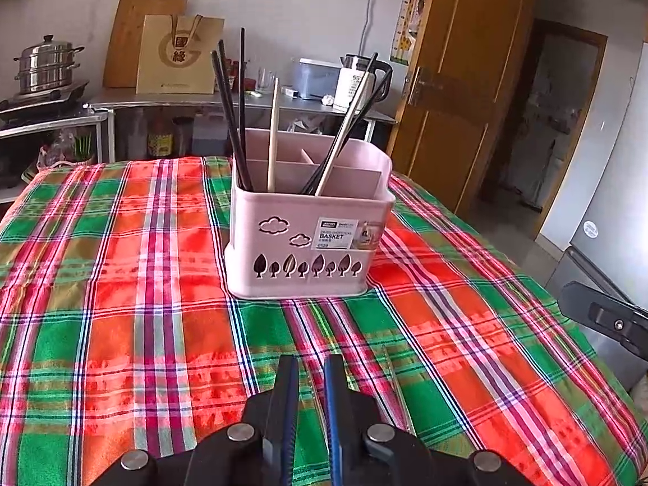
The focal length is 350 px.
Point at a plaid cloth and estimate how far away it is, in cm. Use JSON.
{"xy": [95, 334], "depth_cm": 24.8}
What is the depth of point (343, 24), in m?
1.39
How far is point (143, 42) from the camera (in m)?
0.93
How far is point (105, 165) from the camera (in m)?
0.51
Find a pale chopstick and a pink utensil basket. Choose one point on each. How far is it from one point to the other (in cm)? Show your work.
Pale chopstick: pixel (273, 140), depth ≈ 28.4 cm
Pink utensil basket: pixel (292, 246), depth ≈ 31.1 cm
Difference across the image ≈ 9.3 cm
Depth difference = 31.1 - 28.4 = 2.7 cm
Distance = √(difference across the image² + depth difference²) = √(9.3² + 2.7²) = 9.7 cm
